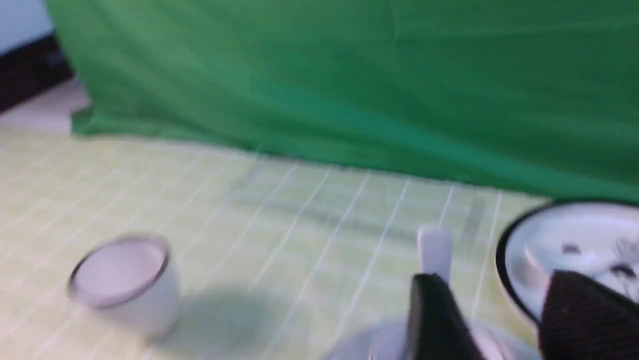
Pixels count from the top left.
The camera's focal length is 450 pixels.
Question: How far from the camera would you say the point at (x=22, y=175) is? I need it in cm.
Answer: 63.9 cm

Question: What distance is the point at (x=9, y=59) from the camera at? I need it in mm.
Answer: 1179 mm

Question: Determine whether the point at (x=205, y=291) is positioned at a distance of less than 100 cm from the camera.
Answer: yes

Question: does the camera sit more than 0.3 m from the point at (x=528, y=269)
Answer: yes

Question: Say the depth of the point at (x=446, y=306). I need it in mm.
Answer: 95 mm

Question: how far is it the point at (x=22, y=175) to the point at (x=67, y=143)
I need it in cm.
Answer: 8.2 cm

